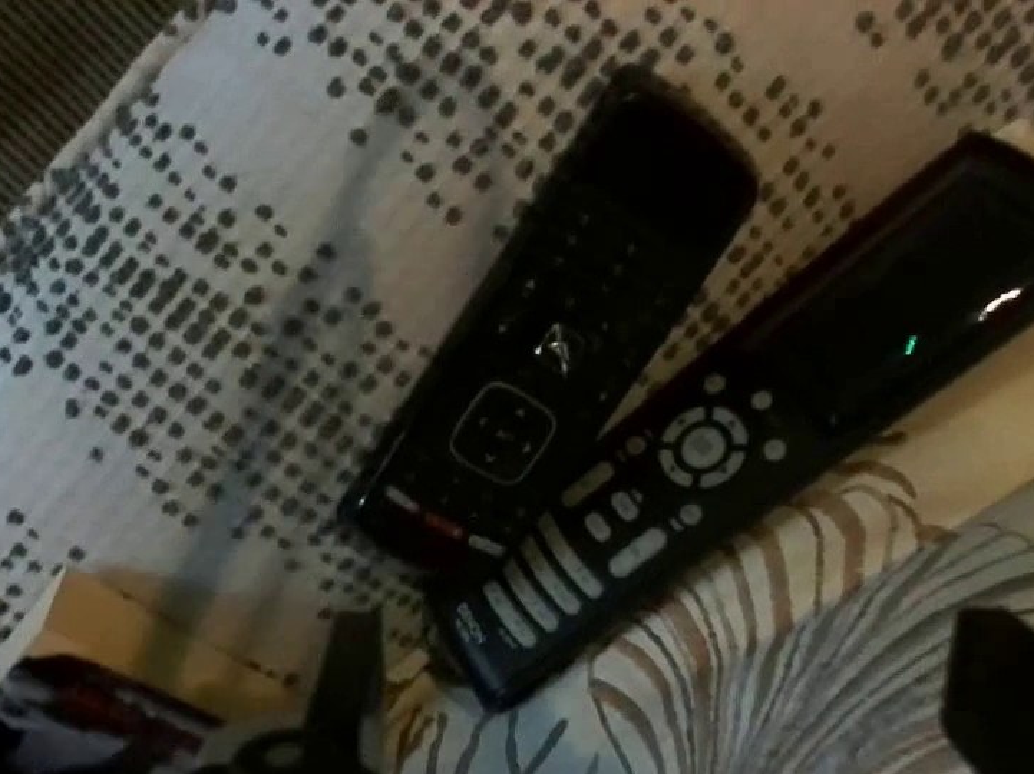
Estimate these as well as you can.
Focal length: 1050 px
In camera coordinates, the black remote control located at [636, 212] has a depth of 29.4cm.
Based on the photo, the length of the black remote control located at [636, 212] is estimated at 15.2cm.
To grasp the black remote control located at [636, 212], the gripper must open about 5.2cm.
